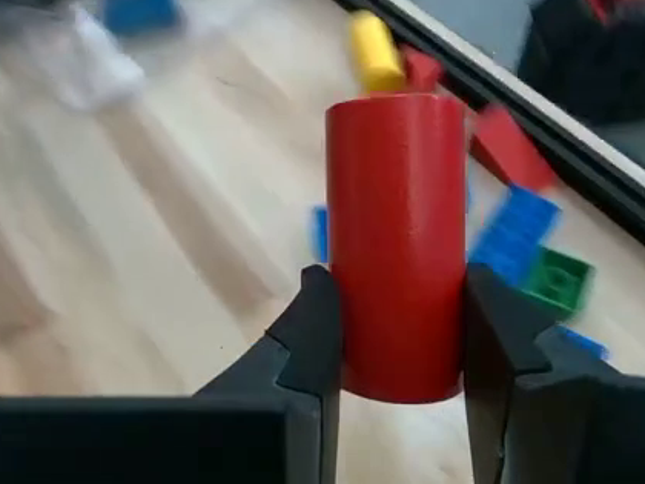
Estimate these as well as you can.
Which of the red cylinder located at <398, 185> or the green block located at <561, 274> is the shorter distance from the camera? The red cylinder.
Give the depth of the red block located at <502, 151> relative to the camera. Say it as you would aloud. Thirty-three centimetres.
